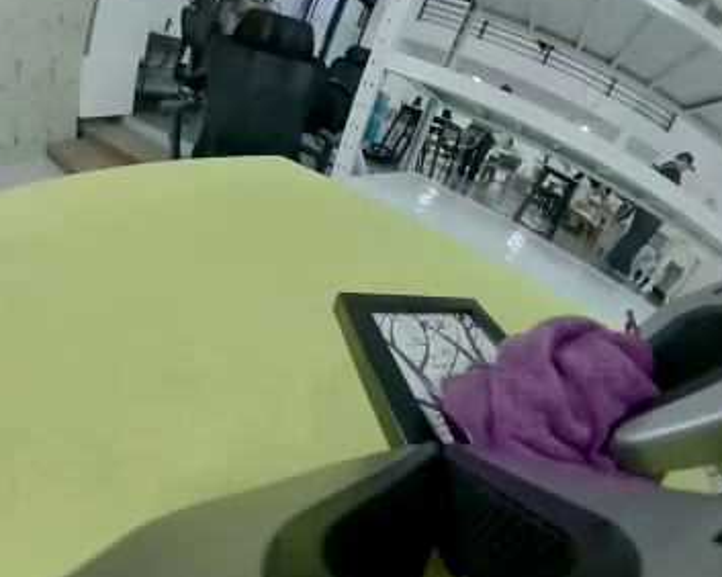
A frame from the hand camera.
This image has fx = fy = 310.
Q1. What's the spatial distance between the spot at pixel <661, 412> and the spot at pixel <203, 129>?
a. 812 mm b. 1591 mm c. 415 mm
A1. b

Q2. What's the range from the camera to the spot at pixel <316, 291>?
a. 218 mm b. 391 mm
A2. a

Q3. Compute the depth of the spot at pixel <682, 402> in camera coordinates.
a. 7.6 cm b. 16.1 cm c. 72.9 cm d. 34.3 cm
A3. a

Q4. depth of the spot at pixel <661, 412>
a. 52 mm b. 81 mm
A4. b

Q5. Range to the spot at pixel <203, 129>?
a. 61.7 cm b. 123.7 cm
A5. b

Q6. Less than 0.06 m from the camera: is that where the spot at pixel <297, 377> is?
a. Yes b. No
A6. b

